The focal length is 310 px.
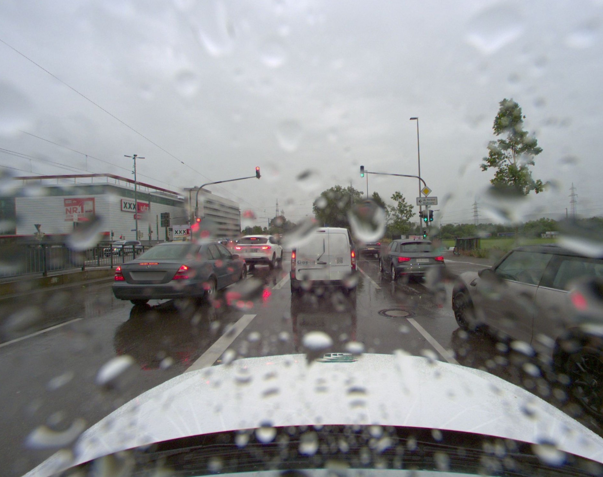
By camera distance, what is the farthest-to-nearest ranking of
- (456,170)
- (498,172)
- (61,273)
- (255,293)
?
(456,170) → (498,172) → (255,293) → (61,273)

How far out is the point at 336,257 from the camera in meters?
7.71

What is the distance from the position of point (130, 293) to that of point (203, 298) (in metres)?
1.35

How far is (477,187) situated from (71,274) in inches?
893

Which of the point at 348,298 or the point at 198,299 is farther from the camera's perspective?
the point at 348,298

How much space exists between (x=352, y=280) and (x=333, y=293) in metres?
0.56

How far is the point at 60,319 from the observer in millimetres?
10494

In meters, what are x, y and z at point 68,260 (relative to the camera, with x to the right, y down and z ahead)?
(-7.52, 0.71, 10.90)

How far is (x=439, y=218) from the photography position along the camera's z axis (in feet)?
72.4

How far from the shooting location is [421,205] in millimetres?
22277

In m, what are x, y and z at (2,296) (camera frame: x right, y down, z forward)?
(-7.45, 1.44, 8.55)

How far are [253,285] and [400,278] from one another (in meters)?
7.33

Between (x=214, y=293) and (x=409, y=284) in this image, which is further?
(x=409, y=284)

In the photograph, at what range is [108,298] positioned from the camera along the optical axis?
6.42 metres

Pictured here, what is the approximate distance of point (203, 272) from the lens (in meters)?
6.98

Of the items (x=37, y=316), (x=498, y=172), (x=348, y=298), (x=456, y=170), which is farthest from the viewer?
(x=456, y=170)

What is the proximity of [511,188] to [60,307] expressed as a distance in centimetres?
2018

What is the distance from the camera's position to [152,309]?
639cm

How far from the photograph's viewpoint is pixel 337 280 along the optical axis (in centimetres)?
767

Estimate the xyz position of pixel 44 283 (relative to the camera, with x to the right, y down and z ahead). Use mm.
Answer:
(-7457, 1306, 9858)

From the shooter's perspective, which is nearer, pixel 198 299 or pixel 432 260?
pixel 198 299

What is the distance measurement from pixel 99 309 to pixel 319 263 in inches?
182

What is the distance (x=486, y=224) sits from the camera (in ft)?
67.5
